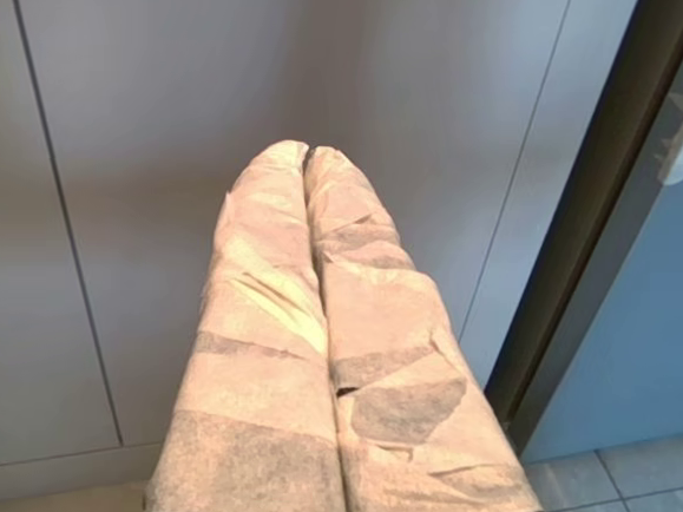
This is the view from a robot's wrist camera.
As far as I can tell, the point at (672, 374) is 112 centimeters from the camera.
As far as I can tell, the point at (553, 282) is 101 centimeters from the camera.
As far as I can tell, the point at (610, 382) is 109 centimeters from the camera.
As far as I can tell, the point at (269, 60) is 64 centimeters from the camera.
As far as I can tell, the point at (409, 79) is 70 centimeters from the camera.
As far as I can tell, the point at (177, 149) is 69 centimeters from the camera.
Relative to the camera, the point at (18, 120) sits at a depth of 61 centimeters.
The distance of the point at (18, 120) from the point at (672, 374) is about 91 centimeters.
